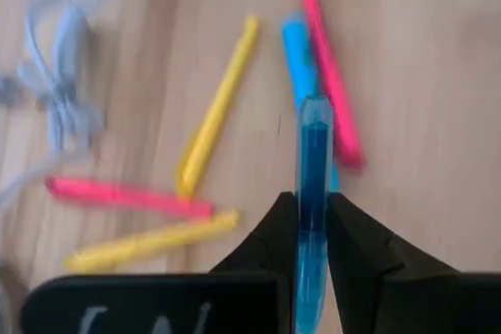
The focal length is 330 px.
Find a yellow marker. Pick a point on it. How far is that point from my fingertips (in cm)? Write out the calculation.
Where the fingertips would meet: at (314, 211), depth: about 11.0 cm
Yellow marker: at (191, 169), depth: about 22.6 cm
Forward = object depth - fingertip depth = 22.6 - 11.0 = 11.6 cm
Right of the fingertips: about -7.3 cm
Down from the fingertips: about -0.8 cm
Straight-line distance = sqrt(forward^2 + right^2 + down^2) = sqrt(11.6^2 + (-7.3)^2 + (-0.8)^2) = 13.7 cm
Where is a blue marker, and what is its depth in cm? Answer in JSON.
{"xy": [316, 113], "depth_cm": 9.2}
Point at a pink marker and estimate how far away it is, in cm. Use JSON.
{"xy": [349, 155], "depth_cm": 20.5}
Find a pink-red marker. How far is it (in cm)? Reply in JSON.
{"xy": [73, 189], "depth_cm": 24.4}
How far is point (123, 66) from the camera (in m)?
0.260
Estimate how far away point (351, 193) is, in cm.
21.3
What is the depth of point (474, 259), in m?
0.194
